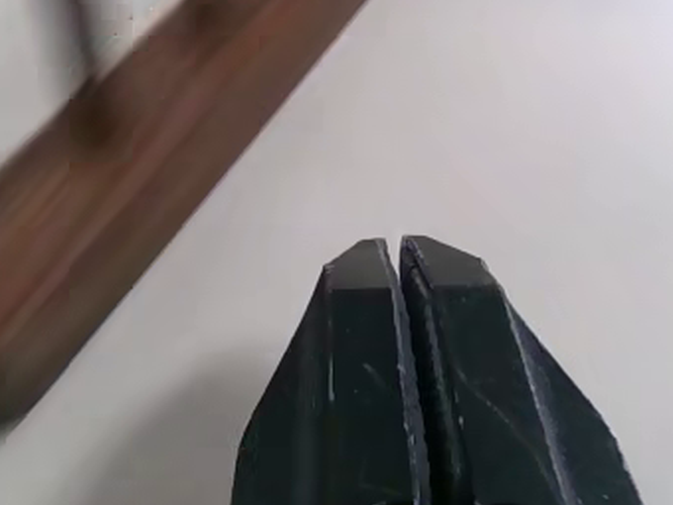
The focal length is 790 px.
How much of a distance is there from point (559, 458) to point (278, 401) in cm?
2.4

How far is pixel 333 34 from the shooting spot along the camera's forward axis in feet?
0.615

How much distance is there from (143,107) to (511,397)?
0.098 m

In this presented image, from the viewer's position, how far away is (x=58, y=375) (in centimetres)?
12.7

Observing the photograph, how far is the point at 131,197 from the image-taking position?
128 mm

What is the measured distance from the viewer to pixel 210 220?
0.151 meters

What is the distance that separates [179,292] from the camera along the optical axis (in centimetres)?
14.0

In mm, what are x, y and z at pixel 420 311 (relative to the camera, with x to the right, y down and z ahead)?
(8, 6, 77)

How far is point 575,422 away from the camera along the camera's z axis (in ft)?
0.222

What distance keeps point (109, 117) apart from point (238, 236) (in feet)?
0.107

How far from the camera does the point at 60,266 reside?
118 mm

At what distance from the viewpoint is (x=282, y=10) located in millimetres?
164

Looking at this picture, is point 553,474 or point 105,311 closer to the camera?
point 553,474

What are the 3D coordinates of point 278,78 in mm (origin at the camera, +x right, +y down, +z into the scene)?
(-13, -38, 167)

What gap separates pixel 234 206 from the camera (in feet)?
0.503

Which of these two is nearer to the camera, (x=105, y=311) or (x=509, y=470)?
(x=509, y=470)

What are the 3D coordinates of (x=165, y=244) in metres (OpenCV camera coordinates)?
(-0.032, -0.002, 0.146)

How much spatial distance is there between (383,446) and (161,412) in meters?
0.070

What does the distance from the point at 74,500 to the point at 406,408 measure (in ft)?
0.227
